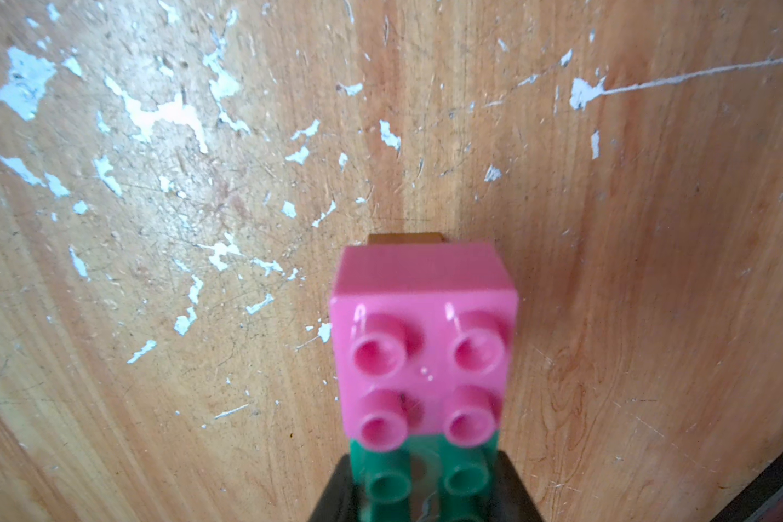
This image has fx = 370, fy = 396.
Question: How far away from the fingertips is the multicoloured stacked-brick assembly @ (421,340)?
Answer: Roughly 5 cm.

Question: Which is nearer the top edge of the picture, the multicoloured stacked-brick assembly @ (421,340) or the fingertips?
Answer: The multicoloured stacked-brick assembly @ (421,340).

